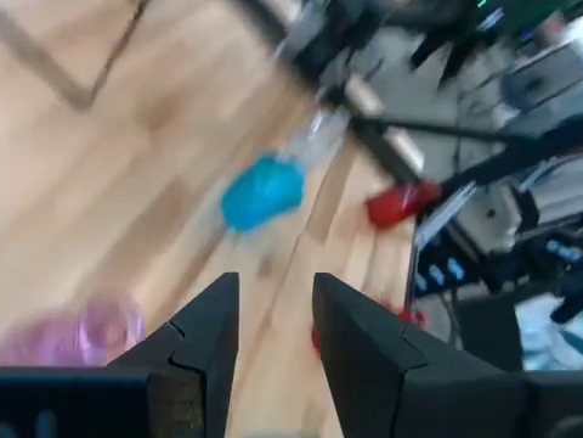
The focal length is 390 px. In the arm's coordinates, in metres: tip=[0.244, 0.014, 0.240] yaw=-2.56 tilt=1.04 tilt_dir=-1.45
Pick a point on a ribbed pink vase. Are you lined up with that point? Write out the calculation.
Ribbed pink vase: at (92, 329)
Going straight down, the gripper lands at: (48, 391)
Gap right in the picture: about -0.016 m (measured in the arm's xy plane; from this camera angle, the point appears right of the landing spot)
Gap up in the picture: about 0.013 m
Picture right, in the arm's axes = (cos(yaw), sin(yaw)) = (cos(-2.56), sin(-2.56)) = (-0.836, -0.549)
Picture up, in the arm's axes = (-sin(yaw), cos(yaw)) = (0.549, -0.836)
Move = gap right * picture right + gap up * picture up = -0.016 * (-0.836, -0.549) + 0.013 * (0.549, -0.836) = (0.021, -0.002) m
Target = tip + move = (0.244, 0.014) + (0.021, -0.002) = (0.265, 0.012) m
Distance to move = sqrt(0.021^2 + (-0.002)^2) = 0.021 m
Lined up (within 0.02 m)? 0.021 >= 0.02, so no
